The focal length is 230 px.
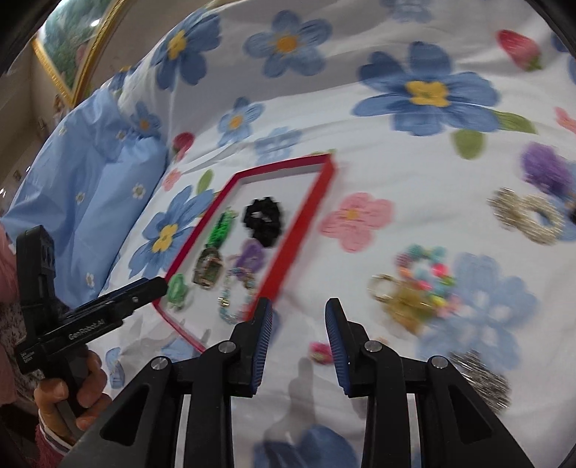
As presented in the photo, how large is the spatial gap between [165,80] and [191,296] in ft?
1.92

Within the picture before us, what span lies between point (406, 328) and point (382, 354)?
101 mm

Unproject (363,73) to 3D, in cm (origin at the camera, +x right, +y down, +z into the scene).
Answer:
(14.4, -31.7, 35.0)

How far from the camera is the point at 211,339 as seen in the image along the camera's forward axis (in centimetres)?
23.2

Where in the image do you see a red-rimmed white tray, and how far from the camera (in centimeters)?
(308, 213), 26.1 centimeters

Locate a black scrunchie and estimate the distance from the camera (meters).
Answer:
(262, 216), 0.303 meters

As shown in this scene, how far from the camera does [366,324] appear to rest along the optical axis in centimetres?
16.6

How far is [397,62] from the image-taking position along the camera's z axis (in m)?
0.31

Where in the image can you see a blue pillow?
(86,187)

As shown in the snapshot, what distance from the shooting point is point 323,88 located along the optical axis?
0.40 metres

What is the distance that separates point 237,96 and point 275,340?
1.734 feet

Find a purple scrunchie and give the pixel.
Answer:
[545,168]

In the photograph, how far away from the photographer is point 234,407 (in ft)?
0.51

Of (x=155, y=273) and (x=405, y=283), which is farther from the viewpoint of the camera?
(x=155, y=273)

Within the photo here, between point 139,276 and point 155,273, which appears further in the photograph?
point 139,276

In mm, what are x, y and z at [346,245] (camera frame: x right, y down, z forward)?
(59, 11, 225)

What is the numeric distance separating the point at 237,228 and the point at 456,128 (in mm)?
365

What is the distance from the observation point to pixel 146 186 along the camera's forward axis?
0.61 m

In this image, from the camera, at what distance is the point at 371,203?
0.24 metres

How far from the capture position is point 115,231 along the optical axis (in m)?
0.54

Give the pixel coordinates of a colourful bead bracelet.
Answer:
(425, 272)

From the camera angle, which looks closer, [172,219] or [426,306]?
[426,306]
